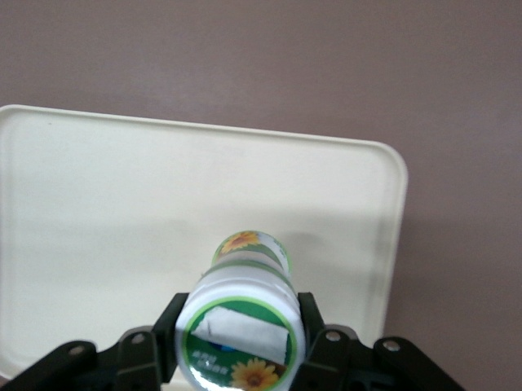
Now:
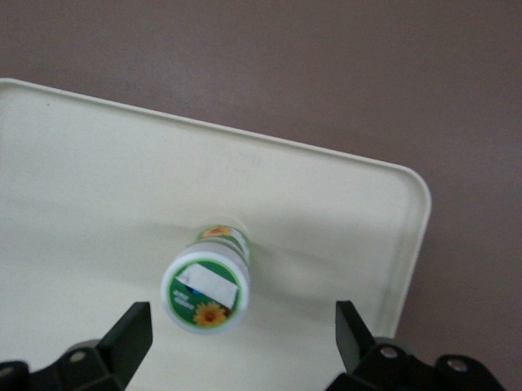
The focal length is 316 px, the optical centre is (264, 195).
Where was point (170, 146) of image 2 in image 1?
[161, 148]
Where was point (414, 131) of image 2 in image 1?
[383, 108]
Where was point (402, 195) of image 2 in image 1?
[378, 169]
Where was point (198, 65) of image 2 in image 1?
[178, 72]
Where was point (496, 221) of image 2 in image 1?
[471, 184]
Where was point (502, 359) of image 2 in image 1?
[492, 314]
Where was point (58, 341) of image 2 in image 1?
[82, 335]
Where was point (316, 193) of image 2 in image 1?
[298, 176]
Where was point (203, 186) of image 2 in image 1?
[194, 181]
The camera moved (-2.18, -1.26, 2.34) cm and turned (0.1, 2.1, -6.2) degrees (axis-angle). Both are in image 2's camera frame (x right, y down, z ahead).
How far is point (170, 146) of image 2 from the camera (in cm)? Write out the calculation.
In image 1: (161, 148)
Lens distortion: small
Corrected for the turn = (161, 148) rotated by (-0.1, -2.1, 6.2) degrees = (154, 136)
Parallax in x = 154 - 170 = -16 px
Pixels from centre = 154 - 264 = -110 px
Depth = (focal length * move right - pixels from centre * move ahead) / parallax = (316 * (-2.18) - (-110) * 2.34) / (-16) = (-688.88 - (-257.4)) / (-16) = -431.48 / (-16) = 27.0 cm
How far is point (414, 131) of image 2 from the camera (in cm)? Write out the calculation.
In image 1: (383, 108)
Lens distortion: small
Corrected for the turn = (383, 108) rotated by (-0.1, -2.1, 6.2) degrees = (378, 122)
Parallax in x = 378 - 414 = -36 px
Pixels from centre = 378 - 264 = 114 px
Depth = (focal length * move right - pixels from centre * move ahead) / parallax = (316 * (-2.18) - 114 * 2.34) / (-36) = (-688.88 - 266.76) / (-36) = -955.64 / (-36) = 26.5 cm
